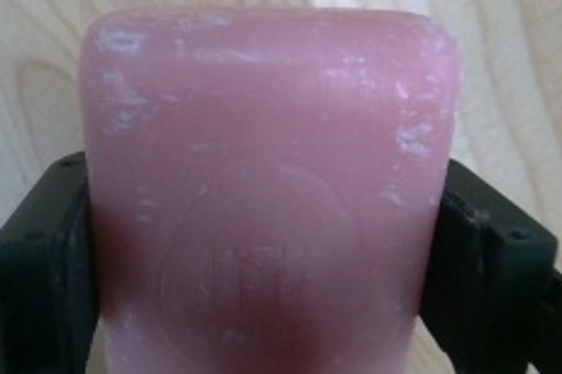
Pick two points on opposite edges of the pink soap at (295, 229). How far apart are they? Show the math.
True size ≈ 4.8 cm
Endpoints: (94, 229), (431, 229)
Apparent size = 431 − 94 = 337 px
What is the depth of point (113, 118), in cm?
6.8
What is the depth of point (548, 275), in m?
0.069
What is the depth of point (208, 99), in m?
0.066
